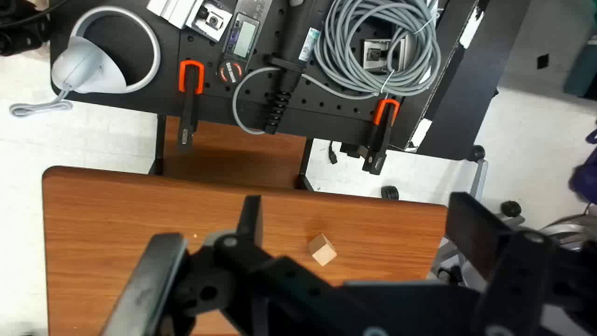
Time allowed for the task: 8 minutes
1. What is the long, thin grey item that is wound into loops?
A coiled cable
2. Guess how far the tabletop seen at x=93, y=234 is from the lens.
18.3 in
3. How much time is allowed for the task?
The time allowed for the task is 8 minutes.
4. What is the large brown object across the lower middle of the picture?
A wooden tabletop
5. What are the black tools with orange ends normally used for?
Clamping things in place
